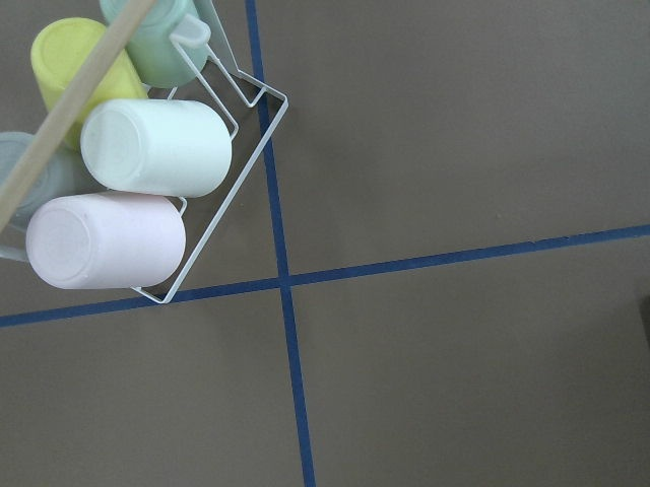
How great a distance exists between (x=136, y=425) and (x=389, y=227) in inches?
11.55

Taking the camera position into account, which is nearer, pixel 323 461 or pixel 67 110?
pixel 67 110

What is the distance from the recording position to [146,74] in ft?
1.190

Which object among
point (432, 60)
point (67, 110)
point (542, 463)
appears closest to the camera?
point (67, 110)

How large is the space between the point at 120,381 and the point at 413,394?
0.878 ft

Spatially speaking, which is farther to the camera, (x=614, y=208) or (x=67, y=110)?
(x=614, y=208)

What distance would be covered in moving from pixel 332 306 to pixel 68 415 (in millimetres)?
260

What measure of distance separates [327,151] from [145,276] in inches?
8.27

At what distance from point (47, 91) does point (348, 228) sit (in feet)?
0.852

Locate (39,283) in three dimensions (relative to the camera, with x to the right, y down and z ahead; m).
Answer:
(-0.271, 0.035, 0.446)

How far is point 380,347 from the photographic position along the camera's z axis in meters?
0.431

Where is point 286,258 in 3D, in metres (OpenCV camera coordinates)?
(-0.036, 0.011, 0.443)

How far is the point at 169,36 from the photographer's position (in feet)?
1.051

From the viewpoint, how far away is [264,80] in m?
0.464

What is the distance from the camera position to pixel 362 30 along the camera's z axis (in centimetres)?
46.8

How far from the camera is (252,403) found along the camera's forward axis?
0.427 meters

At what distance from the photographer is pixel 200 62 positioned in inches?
15.05

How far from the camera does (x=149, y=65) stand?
351mm

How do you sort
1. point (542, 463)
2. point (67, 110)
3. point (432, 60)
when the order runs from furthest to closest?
point (432, 60) → point (542, 463) → point (67, 110)

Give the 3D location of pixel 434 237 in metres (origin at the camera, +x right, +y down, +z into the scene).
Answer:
(0.101, -0.008, 0.442)

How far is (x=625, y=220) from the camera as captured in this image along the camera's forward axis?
0.439 m

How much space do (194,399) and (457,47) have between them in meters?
0.418

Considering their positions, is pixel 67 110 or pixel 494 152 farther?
pixel 494 152
